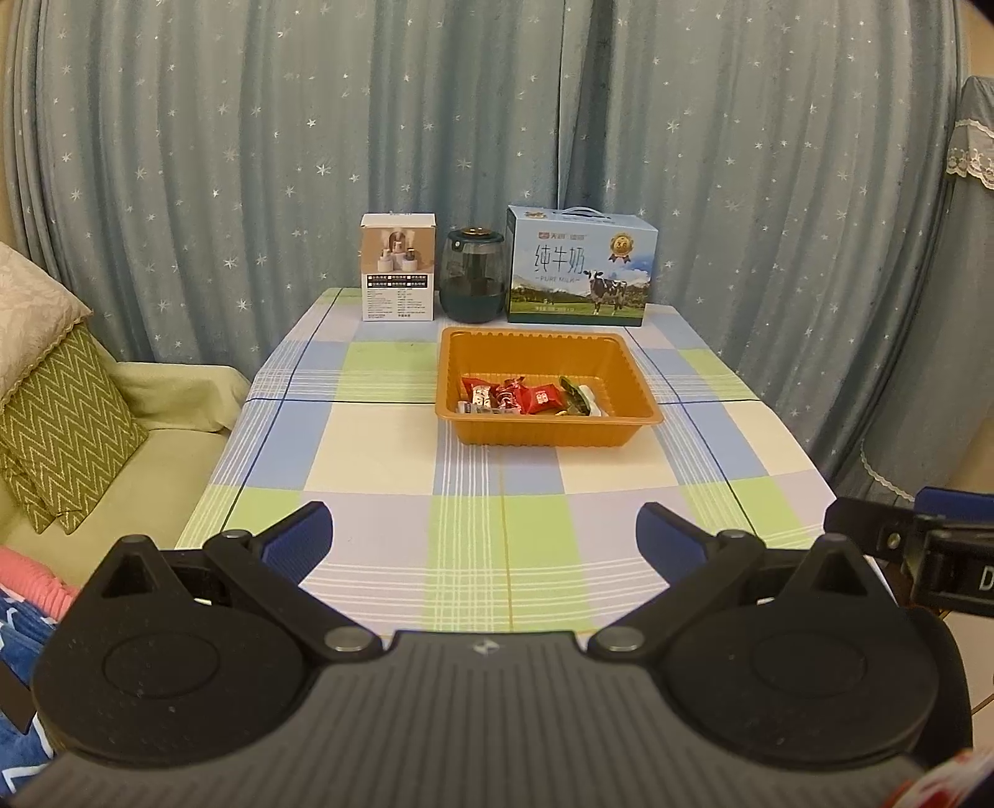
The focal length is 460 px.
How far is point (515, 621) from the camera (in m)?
0.370
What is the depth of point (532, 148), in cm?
83.5
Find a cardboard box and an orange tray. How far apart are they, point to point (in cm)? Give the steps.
Cardboard box: at (581, 265), depth ≈ 82.2 cm
Orange tray: at (491, 355), depth ≈ 69.1 cm
Gap in the image plane ≈ 24.6 cm
Depth gap = 82.2 - 69.1 = 13.1 cm
Total distance = √(gap in the image plane² + depth gap²) = √(24.6² + 13.1²) = 27.9 cm
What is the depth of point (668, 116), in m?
0.838
